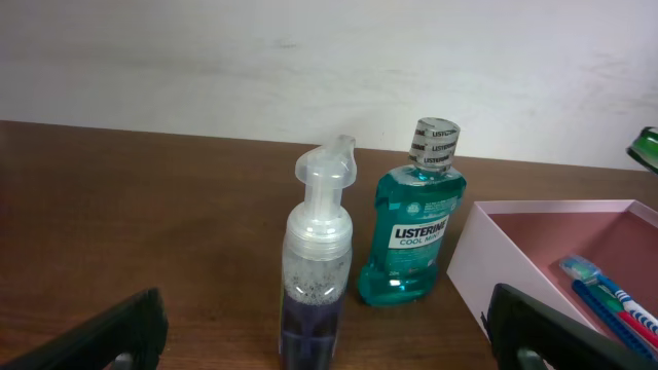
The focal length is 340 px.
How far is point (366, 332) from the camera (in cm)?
28.7
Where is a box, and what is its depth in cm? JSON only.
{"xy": [553, 235], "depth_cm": 33.6}
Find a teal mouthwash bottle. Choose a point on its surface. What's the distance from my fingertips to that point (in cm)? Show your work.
Where the fingertips would meet: pixel (327, 303), depth ≈ 9.5 cm
Teal mouthwash bottle: pixel (422, 186), depth ≈ 24.6 cm
Ahead = object depth - fingertip depth = 24.6 - 9.5 = 15.1 cm
Right of the fingertips ≈ 6.8 cm
Down from the fingertips ≈ -3.3 cm
Total distance = √(ahead² + right² + down²) = √(15.1² + 6.8² + (-3.3)²) = 16.9 cm
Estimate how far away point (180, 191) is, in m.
0.449
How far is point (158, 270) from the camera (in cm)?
32.5
